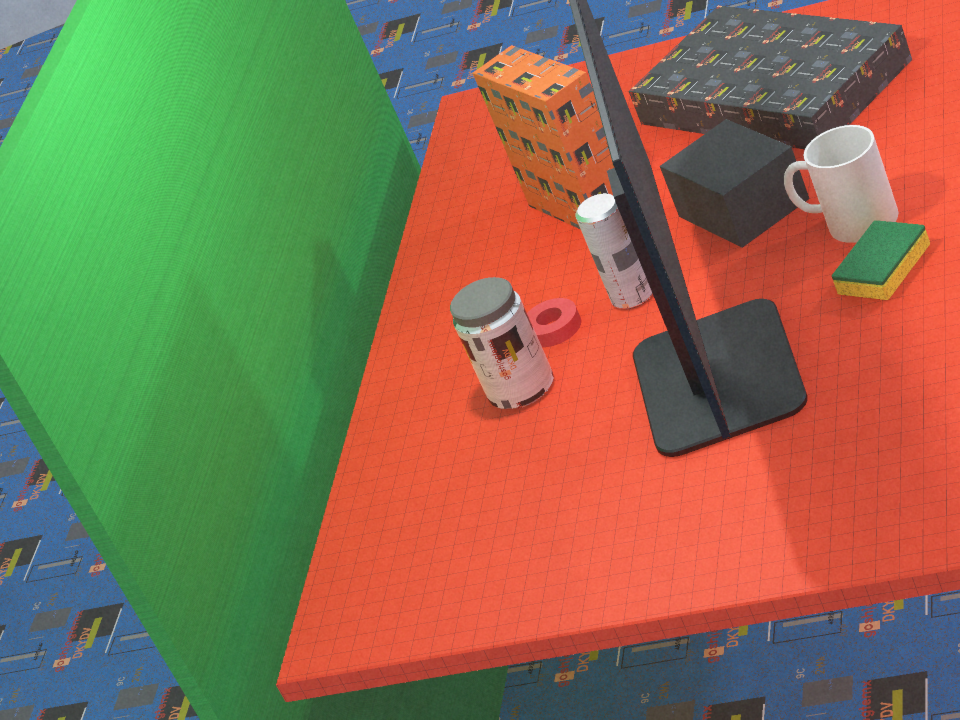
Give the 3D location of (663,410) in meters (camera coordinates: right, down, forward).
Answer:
(0.199, 0.055, 2.701)

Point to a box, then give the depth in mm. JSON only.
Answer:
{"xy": [733, 182], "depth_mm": 2878}

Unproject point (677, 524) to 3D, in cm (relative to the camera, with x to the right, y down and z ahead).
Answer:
(20.2, 16.9, 255.8)

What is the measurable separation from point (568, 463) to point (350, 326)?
572 millimetres

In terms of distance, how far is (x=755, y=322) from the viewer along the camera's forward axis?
9.076 feet

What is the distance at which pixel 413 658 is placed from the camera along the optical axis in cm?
254.2

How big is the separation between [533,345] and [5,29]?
334.2 centimetres

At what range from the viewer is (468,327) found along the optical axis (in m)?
2.76

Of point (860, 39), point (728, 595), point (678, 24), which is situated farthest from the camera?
point (678, 24)

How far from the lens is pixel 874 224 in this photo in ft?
9.19

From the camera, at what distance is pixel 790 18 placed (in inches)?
125.11

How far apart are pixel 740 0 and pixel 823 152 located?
196.0 centimetres

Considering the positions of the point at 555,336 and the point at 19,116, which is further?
the point at 555,336

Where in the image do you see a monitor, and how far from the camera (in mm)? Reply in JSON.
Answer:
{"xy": [728, 334], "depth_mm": 2767}

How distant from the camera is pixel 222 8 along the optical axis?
3005 mm

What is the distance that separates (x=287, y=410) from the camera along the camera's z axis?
9.678 feet

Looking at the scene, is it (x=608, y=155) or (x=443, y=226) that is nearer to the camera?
(x=608, y=155)

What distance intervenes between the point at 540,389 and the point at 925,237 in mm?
460

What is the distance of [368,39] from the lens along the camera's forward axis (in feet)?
17.05
